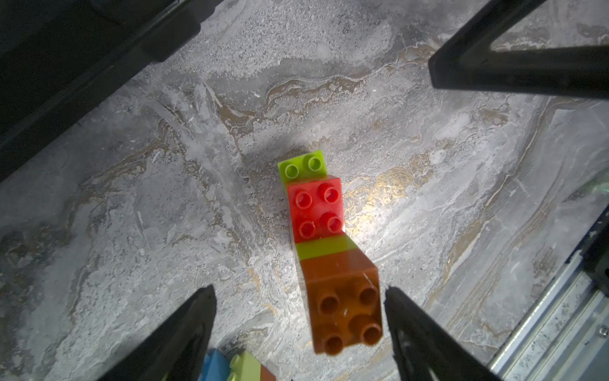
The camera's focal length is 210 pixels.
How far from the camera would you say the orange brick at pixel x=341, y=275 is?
86 millimetres

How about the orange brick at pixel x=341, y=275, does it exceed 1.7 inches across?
no

